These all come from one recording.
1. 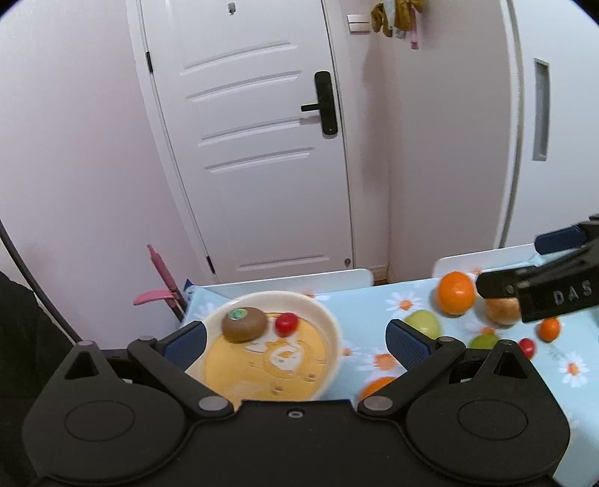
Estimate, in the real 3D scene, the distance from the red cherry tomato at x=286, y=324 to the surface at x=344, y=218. 103.8 cm
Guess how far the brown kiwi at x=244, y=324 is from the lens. 35.2 cm
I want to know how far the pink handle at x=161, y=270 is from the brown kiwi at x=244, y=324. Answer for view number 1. 27.6 cm
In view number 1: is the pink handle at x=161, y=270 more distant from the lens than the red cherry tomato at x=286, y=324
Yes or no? yes
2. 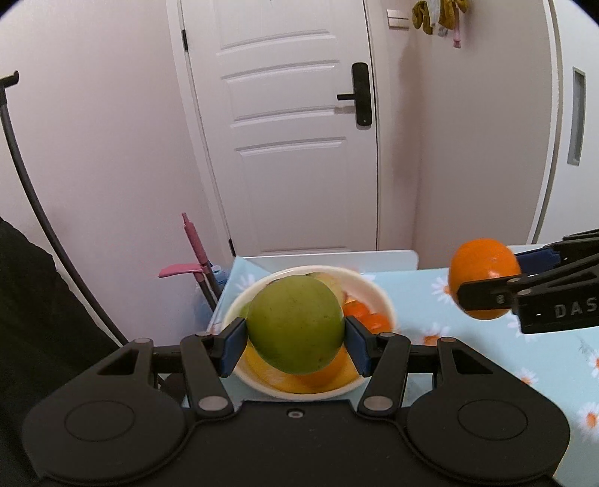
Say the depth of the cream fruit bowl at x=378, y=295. 33.2 cm
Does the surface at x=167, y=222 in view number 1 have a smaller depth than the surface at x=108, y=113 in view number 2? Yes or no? no
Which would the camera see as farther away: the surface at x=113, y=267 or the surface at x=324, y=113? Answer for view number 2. the surface at x=324, y=113
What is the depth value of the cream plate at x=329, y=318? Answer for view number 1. 34.2 cm
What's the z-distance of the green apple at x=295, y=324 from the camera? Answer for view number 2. 12.5 cm
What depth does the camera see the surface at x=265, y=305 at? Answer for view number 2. 13.3 cm
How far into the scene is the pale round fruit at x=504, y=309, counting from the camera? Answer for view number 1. 28.4 cm
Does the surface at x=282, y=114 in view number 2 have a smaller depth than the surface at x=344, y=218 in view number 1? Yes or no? yes
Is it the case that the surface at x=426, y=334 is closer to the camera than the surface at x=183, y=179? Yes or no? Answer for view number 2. yes
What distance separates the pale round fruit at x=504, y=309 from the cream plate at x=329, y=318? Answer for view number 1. 23.4 cm
